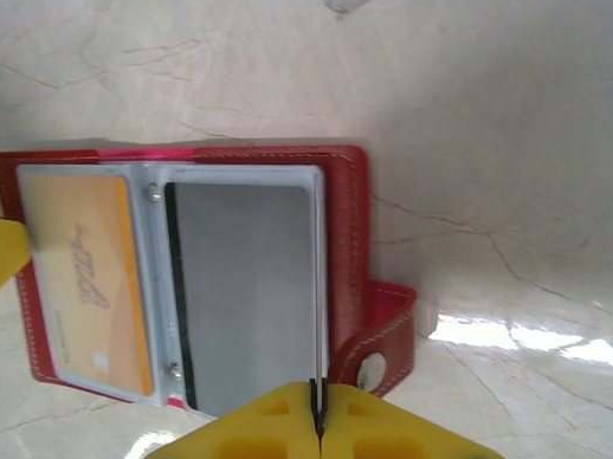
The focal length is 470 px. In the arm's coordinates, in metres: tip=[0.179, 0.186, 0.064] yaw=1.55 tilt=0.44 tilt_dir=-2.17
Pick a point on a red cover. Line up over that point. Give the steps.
Red cover: pixel (369, 311)
Spot straight below the gripper: (355, 357)
Error right in the picture ~ -0.004 m
Error up in the picture ~ 0.000 m
Picture right, in the arm's axes = (cos(yaw), sin(yaw)) = (cos(1.55), sin(1.55)) = (0.021, 1.000)
Picture up, in the arm's axes = (-sin(yaw), cos(yaw)) = (-1.000, 0.021)
Move = error right * picture right + error up * picture up = -0.004 * (0.021, 1.000) + 0.000 * (-1.000, 0.021) = (0.000, -0.004) m
New position = tip + move = (0.179, 0.186) + (0.000, -0.004) = (0.179, 0.182) m
Distance to move = sqrt(0.000**2 + (-0.004)**2) = 0.004 m
Lined up already (within 0.02 m)? 0.004 < 0.02, so yes
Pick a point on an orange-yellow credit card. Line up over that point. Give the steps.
Orange-yellow credit card: pixel (77, 213)
Spot straight below the gripper: (355, 357)
Error right in the picture ~ -0.115 m
Error up in the picture ~ 0.027 m
Picture right, in the arm's axes = (cos(yaw), sin(yaw)) = (cos(1.55), sin(1.55)) = (0.021, 1.000)
Picture up, in the arm's axes = (-sin(yaw), cos(yaw)) = (-1.000, 0.021)
Move = error right * picture right + error up * picture up = -0.115 * (0.021, 1.000) + 0.027 * (-1.000, 0.021) = (-0.029, -0.114) m
New position = tip + move = (0.179, 0.186) + (-0.029, -0.114) = (0.150, 0.072) m
Distance to move = sqrt((-0.029)**2 + (-0.114)**2) = 0.118 m
Lined up already (within 0.02 m)? 0.118 >= 0.02, so no
